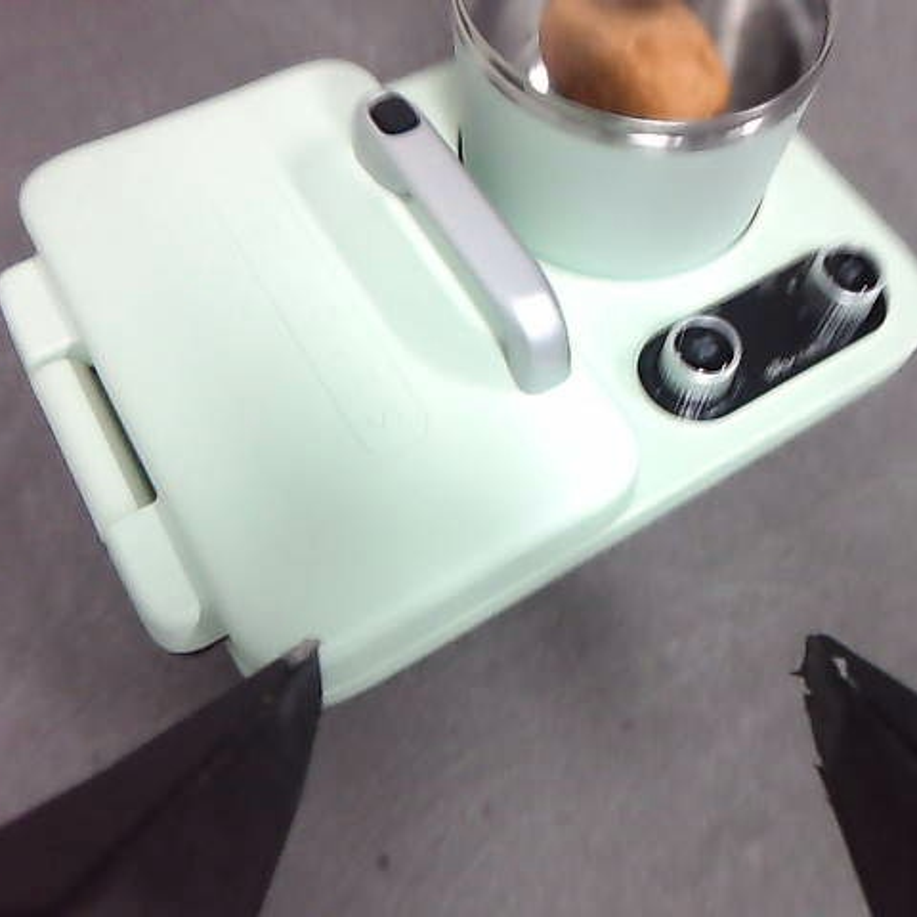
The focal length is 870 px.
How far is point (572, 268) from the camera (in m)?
0.401
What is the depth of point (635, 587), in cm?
40.0
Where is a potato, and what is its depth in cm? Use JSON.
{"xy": [631, 60], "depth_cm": 35.6}
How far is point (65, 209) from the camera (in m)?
0.359
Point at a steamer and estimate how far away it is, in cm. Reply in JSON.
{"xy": [606, 190], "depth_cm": 35.1}
